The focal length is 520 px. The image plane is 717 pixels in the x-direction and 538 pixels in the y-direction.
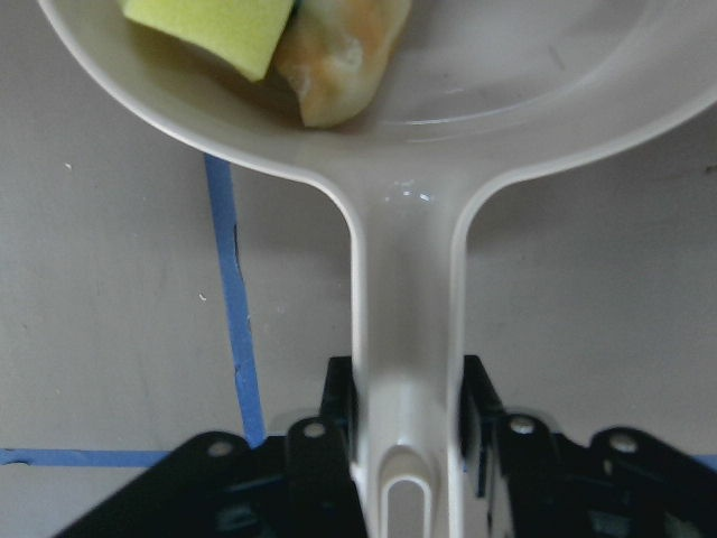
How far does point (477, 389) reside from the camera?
0.441 ft

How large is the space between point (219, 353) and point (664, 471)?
189mm

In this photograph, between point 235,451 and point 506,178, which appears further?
point 506,178

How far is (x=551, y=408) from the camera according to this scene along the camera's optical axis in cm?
24.0

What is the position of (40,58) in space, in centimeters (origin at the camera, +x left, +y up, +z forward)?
(12.6, 8.0, 20.0)

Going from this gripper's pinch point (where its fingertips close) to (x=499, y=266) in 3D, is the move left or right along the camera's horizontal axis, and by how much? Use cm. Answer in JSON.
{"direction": "right", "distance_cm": 4.3}

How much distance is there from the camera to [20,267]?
0.231 metres

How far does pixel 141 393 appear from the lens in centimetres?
24.9

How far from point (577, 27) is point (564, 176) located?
0.055 m

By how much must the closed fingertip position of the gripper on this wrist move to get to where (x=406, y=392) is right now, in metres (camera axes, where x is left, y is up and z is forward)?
(0.000, 0.003, -0.009)

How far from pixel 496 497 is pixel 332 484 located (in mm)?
37

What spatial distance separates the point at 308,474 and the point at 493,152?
0.106 metres

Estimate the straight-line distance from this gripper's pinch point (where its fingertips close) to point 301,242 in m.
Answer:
0.087

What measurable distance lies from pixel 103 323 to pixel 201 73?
12.9 cm

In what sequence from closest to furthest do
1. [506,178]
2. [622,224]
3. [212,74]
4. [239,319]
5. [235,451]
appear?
[235,451] < [506,178] < [212,74] < [622,224] < [239,319]

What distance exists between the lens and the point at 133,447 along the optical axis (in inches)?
10.21

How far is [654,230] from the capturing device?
21.1 cm

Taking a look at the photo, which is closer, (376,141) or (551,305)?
(376,141)

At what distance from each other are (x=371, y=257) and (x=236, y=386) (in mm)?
130

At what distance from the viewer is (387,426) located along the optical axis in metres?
0.148

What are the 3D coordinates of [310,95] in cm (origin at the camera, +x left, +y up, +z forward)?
(1.8, 5.3, 16.3)

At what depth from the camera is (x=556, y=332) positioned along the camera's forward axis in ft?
0.746

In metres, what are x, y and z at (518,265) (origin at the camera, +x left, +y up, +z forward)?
(-0.063, 0.001, 0.218)

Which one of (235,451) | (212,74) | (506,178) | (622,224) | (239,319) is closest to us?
(235,451)

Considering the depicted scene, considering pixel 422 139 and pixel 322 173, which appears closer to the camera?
pixel 322 173

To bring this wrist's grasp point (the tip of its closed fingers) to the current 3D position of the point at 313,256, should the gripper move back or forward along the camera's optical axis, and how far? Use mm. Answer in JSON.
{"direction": "forward", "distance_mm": 62}

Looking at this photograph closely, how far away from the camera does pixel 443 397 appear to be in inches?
5.65
